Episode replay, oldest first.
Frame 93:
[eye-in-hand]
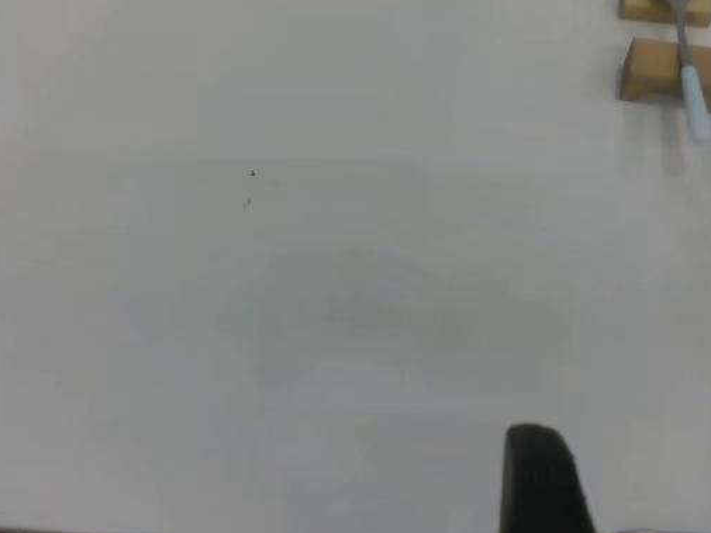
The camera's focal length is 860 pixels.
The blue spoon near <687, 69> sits 56.0cm from the camera.
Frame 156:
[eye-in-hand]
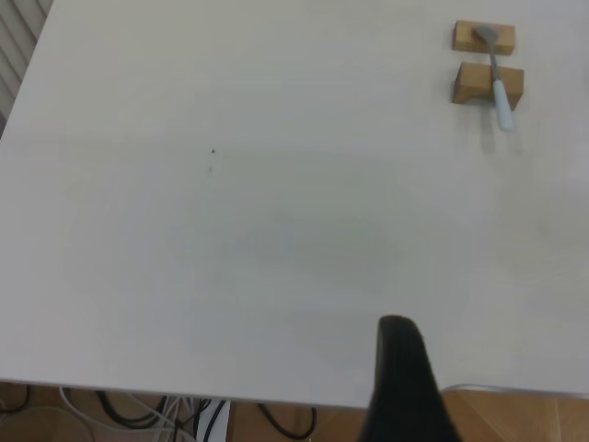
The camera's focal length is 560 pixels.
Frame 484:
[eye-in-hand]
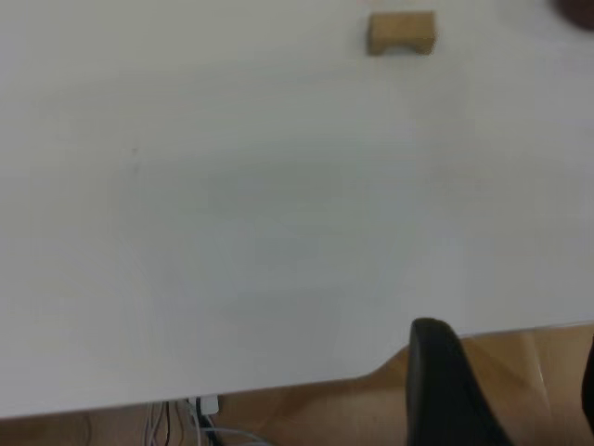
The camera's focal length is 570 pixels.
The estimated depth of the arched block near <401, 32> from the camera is 56.7cm.
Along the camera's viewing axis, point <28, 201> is 54.6cm out.
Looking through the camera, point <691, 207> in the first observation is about 55.2cm away.
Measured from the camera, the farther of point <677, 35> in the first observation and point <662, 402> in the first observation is point <677, 35> in the first observation.
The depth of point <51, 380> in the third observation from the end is 52.0cm.
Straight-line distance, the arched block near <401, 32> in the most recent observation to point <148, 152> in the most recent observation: 27.7cm.
